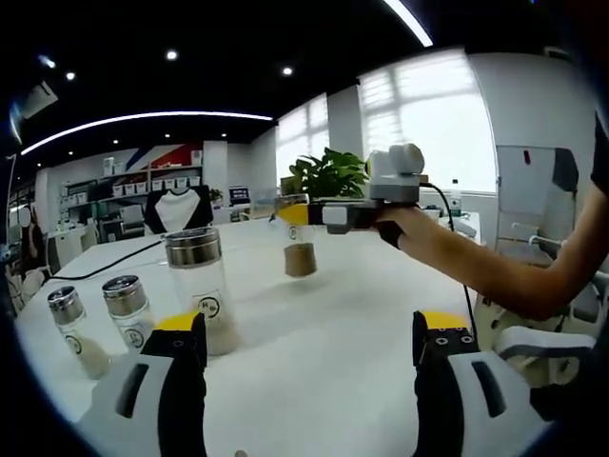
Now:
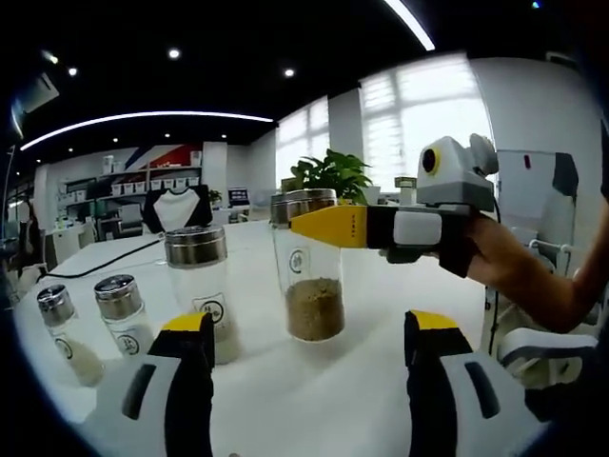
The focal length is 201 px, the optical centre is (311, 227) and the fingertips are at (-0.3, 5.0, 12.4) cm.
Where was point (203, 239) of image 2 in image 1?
[199, 242]
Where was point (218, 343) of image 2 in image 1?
[214, 338]
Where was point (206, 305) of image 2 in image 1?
[203, 301]
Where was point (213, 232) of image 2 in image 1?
[209, 235]
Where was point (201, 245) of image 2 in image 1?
[198, 247]
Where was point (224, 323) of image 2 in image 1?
[220, 317]
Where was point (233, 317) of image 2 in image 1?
[230, 311]
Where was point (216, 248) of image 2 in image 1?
[212, 249]
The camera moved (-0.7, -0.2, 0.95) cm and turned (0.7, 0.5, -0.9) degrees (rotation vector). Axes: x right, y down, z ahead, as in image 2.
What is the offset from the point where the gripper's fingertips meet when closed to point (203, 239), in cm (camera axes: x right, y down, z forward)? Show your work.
Match in image 1: (199, 242)
Lens distortion: too large to triangulate
Estimated depth ≈ 13.2 cm
Right of the camera ≈ -7.9 cm
Down from the camera ≈ 0.9 cm
Offset = (right, down, depth) - fingertips = (-7.9, 0.9, 13.2) - (-0.3, 5.0, 12.4) = (-7.6, -4.1, 0.8) cm
Is that point where the fingertips would close? no
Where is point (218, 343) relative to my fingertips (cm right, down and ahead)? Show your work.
Match in image 1: (214, 338)
Lens distortion: too large to triangulate
Estimated depth ≈ 13.7 cm
Right of the camera ≈ -7.9 cm
Down from the camera ≈ 9.9 cm
Offset = (right, down, depth) - fingertips = (-7.9, 9.9, 13.7) - (-0.3, 5.0, 12.4) = (-7.6, 4.9, 1.3) cm
Is that point where the fingertips would close? no
